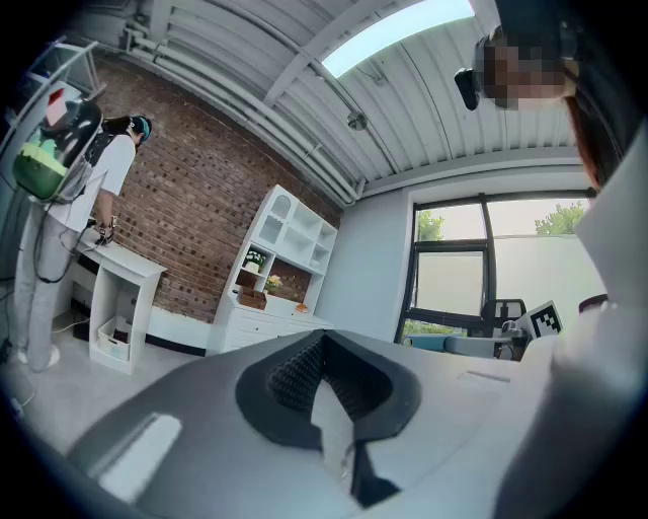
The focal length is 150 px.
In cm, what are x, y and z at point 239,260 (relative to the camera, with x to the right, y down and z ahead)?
(-75.6, 3.5, 127.2)

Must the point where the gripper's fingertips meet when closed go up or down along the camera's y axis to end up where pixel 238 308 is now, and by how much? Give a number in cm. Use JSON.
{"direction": "down", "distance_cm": 29.5}

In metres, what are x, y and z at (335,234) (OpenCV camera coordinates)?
(0.166, -0.298, 2.098)

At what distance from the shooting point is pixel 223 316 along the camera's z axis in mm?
1027

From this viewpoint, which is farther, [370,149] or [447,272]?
[370,149]

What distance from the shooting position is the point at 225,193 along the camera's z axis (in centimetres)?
139.0

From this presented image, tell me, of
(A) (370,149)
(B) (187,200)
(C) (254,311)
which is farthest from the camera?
(A) (370,149)

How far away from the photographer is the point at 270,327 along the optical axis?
1060mm

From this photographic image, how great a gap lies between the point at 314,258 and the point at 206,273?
4.332 ft

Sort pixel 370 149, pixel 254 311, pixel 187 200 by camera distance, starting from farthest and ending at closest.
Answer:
pixel 370 149
pixel 187 200
pixel 254 311

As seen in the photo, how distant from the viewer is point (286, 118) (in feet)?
5.152

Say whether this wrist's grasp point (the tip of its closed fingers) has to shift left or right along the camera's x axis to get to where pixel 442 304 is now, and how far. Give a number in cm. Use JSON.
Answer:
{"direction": "right", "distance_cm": 133.6}

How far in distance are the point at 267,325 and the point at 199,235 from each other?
3.538ft

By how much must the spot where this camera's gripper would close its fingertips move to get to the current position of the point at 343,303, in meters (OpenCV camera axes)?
(0.251, 0.562, 1.805)

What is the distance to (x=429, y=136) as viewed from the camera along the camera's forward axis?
132.7 centimetres

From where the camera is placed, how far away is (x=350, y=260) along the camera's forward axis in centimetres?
213.9

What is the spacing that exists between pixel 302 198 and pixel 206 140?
1.401 m

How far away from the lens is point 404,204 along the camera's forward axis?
188.0cm

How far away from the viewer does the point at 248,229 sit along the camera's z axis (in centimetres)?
158.7

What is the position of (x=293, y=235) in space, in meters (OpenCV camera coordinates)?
(-0.366, -0.245, 1.799)

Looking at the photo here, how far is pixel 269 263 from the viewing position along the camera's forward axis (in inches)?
57.73

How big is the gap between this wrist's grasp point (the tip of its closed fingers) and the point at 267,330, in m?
1.144

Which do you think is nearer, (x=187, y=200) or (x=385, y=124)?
(x=187, y=200)

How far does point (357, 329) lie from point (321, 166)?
2139 millimetres

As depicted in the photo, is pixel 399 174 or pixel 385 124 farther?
pixel 399 174

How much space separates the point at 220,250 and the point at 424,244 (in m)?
2.381

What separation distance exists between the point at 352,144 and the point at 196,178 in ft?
6.330
